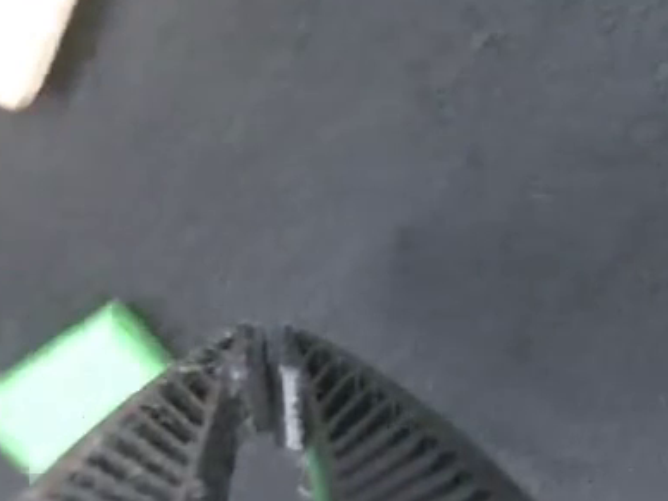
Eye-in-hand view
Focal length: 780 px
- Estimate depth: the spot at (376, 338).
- Around 6.3 inches.
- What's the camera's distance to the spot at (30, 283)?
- Around 6.0 inches.
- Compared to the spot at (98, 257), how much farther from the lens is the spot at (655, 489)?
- Around 0.9 inches.
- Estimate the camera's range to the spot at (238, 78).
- Around 5.5 inches.
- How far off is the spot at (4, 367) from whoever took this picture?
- Around 6.2 inches.
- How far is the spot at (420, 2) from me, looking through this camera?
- Around 5.4 inches.
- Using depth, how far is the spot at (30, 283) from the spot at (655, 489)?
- Around 5.5 inches.
